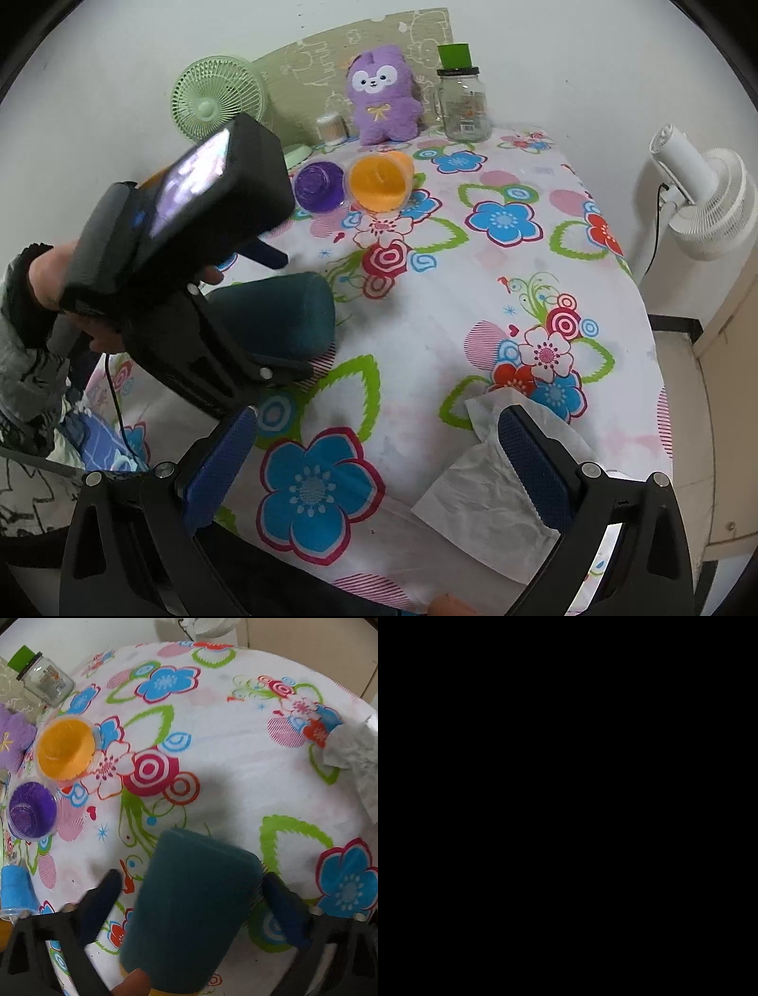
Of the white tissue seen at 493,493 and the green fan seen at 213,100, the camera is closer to the white tissue.
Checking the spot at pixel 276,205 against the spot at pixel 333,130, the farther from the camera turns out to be the spot at pixel 333,130.
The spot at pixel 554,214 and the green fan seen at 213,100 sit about 0.589m from each other.
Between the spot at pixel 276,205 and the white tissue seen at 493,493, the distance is 0.171m.
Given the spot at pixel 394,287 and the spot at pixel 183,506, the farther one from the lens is the spot at pixel 394,287.
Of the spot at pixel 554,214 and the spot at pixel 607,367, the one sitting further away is the spot at pixel 554,214.
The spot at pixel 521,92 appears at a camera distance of 0.408m.
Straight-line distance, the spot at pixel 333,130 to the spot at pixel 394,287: 0.524m.
